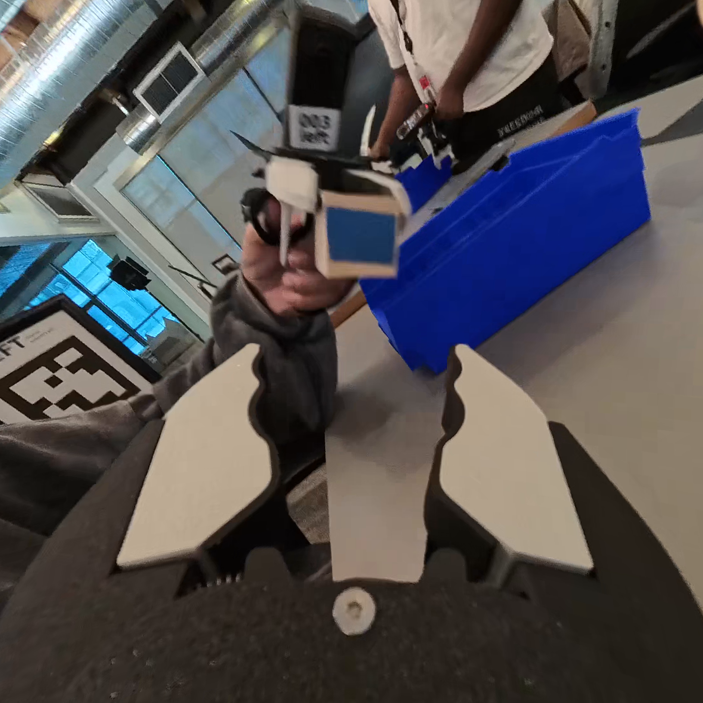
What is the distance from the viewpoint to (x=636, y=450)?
19.3cm

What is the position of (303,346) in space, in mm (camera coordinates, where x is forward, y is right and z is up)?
(389, -52, 4)

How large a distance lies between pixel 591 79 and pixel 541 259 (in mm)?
1717

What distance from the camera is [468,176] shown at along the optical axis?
32.28 inches

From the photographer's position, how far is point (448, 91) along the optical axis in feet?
3.417

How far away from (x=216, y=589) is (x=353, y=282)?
0.268m

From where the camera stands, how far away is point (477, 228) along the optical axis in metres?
0.519

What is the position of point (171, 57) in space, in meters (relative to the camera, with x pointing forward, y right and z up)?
(3.587, -1.727, 2.825)

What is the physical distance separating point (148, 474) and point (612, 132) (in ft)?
1.515

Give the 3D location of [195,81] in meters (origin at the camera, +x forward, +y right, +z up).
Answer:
(3.709, -1.558, 2.691)

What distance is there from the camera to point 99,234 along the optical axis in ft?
13.979

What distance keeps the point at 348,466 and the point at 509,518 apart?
31.8 cm

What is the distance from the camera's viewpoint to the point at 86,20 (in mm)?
2530

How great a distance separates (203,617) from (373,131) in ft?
9.076

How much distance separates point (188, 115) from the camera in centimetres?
439.5

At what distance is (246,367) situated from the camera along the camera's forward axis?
10.9 cm

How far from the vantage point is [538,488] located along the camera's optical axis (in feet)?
0.227

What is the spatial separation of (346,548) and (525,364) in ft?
0.732
